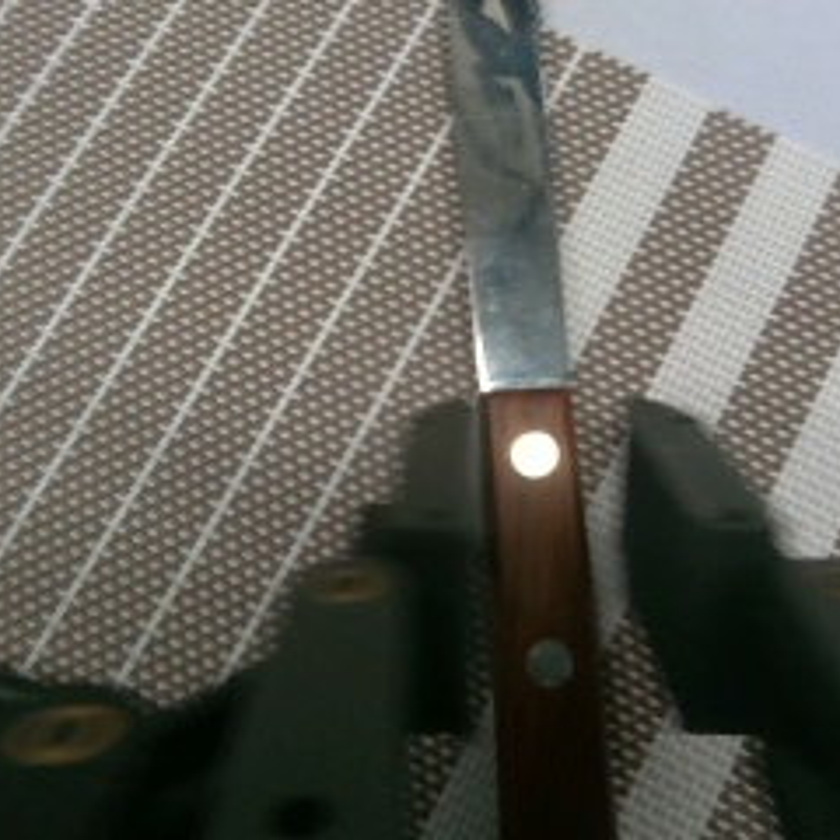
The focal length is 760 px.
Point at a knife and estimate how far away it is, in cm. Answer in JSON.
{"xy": [544, 624], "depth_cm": 8.3}
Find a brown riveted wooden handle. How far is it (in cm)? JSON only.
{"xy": [547, 719], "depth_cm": 8.1}
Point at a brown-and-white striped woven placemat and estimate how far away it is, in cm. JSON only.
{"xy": [106, 320], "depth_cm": 11.7}
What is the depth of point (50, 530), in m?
0.11
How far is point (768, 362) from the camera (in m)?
0.11
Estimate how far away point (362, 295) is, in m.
0.12
